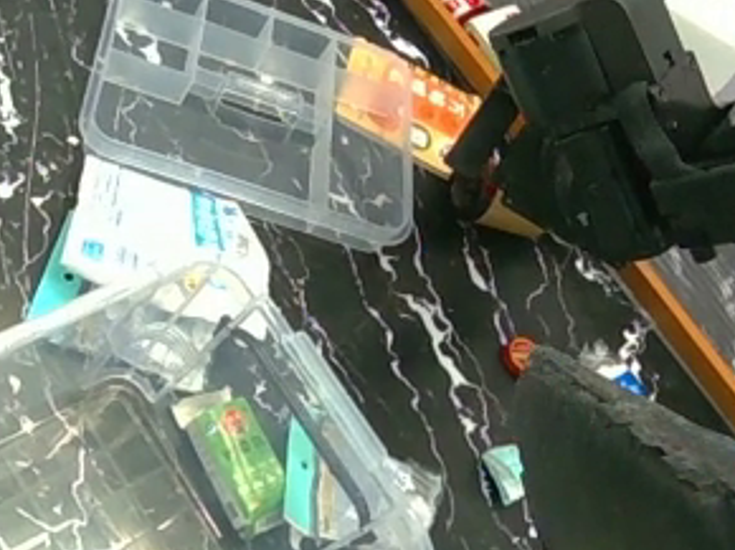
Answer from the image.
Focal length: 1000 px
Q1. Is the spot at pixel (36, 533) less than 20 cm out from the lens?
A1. no

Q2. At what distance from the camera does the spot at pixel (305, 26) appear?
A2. 0.641 m

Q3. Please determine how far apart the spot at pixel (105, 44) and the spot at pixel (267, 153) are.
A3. 0.119 m

